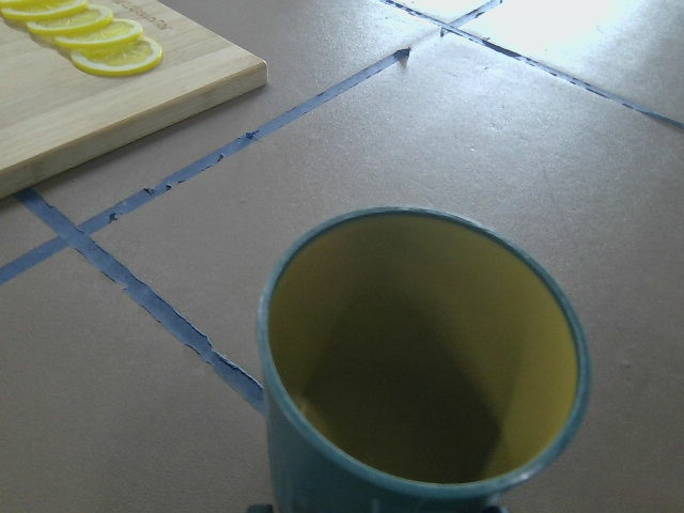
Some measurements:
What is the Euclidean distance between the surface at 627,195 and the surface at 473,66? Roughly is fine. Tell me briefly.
About 177 mm, straight-line.

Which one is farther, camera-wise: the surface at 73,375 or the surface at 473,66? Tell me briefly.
The surface at 473,66 lies farther out.

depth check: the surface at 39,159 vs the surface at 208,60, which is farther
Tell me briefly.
The surface at 208,60 is farther.

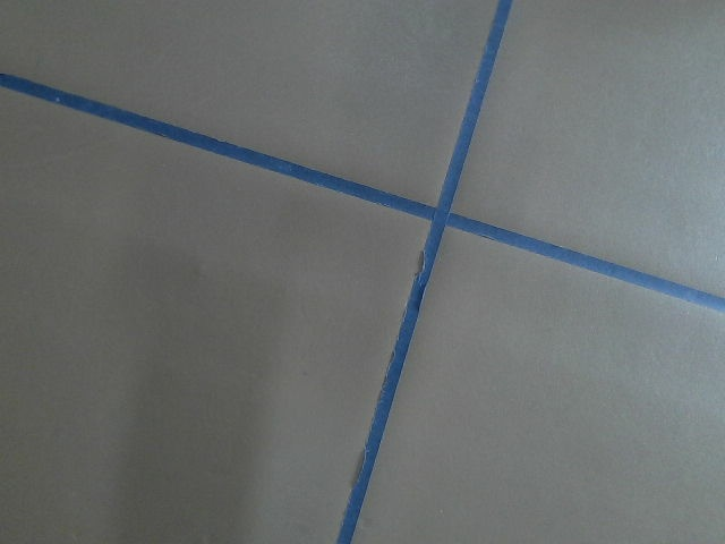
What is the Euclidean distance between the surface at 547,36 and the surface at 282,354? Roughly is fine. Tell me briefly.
About 311 mm, straight-line.

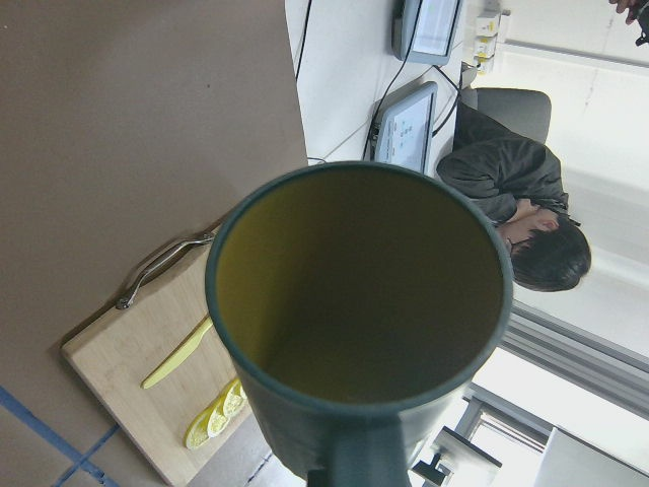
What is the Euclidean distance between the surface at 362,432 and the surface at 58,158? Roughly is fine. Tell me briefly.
About 342 mm, straight-line.

